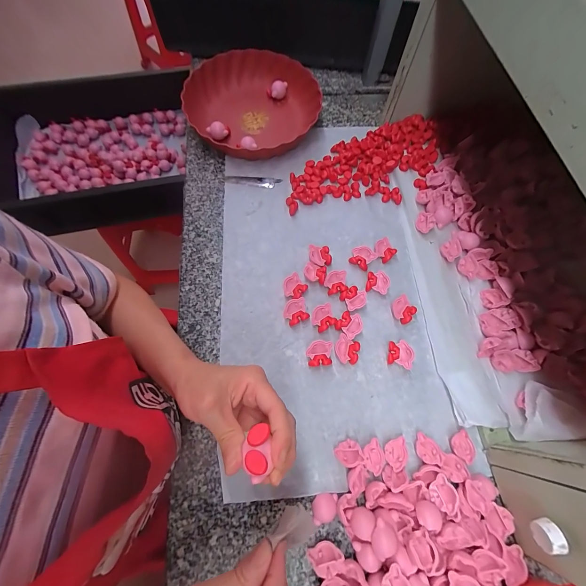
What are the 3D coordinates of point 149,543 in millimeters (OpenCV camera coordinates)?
(-186, 325, 360)

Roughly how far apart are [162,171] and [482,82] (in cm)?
75.9

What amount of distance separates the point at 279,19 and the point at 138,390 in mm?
675

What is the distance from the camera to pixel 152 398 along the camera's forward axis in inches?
10.44

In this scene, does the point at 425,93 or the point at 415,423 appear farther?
the point at 425,93

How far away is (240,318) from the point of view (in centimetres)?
40.0

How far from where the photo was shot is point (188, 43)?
0.554 metres

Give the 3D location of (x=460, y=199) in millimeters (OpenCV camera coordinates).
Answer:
(267, -150, 443)

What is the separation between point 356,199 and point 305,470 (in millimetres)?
419

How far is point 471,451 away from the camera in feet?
1.116

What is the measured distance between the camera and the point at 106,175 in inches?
29.76

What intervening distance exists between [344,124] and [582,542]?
655 mm

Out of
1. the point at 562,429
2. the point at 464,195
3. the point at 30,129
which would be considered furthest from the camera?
the point at 30,129

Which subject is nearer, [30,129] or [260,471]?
[260,471]

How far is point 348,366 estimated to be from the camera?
38.2cm

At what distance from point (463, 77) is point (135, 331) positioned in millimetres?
623

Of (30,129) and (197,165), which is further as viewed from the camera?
(30,129)

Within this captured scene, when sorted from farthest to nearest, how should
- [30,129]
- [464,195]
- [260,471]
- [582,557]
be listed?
[30,129] > [464,195] > [582,557] > [260,471]

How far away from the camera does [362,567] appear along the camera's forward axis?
0.959 feet

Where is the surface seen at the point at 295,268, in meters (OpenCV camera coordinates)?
(0.004, -0.037, 0.428)

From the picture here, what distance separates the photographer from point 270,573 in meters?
0.199

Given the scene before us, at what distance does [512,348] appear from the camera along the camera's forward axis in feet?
1.211

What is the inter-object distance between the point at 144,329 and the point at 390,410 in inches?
12.39
